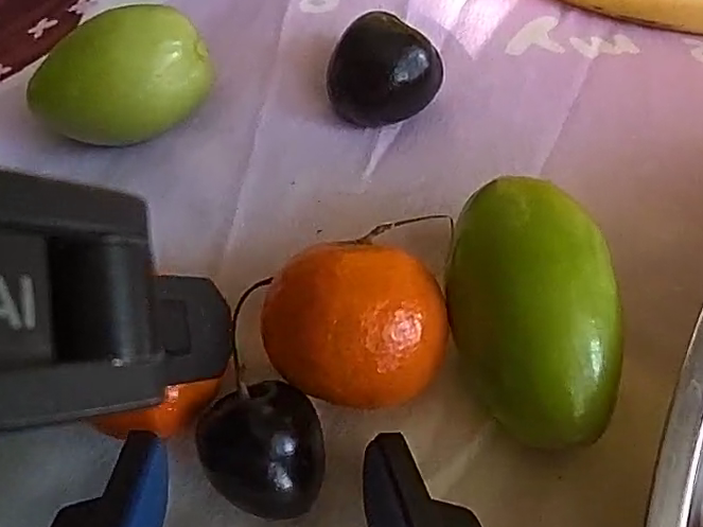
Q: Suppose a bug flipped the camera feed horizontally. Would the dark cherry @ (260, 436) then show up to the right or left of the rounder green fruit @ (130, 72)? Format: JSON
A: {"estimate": "left"}
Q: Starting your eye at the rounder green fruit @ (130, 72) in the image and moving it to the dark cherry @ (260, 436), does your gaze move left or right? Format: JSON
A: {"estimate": "right"}
